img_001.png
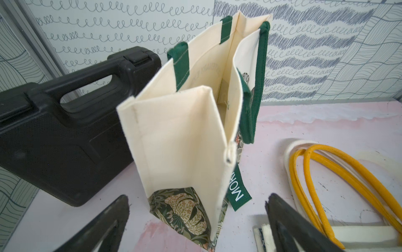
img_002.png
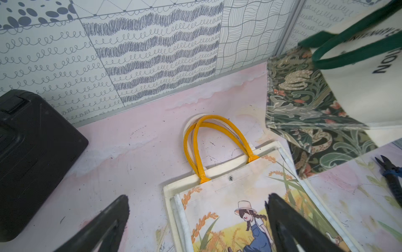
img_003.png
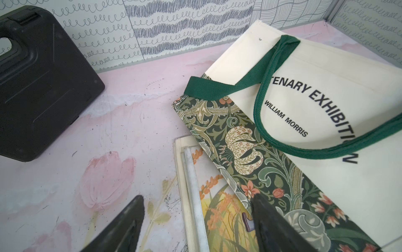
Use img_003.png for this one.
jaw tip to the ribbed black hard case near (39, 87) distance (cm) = 37.5
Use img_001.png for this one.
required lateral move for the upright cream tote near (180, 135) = left
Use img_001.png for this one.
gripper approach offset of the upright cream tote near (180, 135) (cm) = 3.9
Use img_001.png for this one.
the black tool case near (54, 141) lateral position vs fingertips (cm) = left 17.4
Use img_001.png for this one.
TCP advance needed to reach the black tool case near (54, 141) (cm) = 8.0
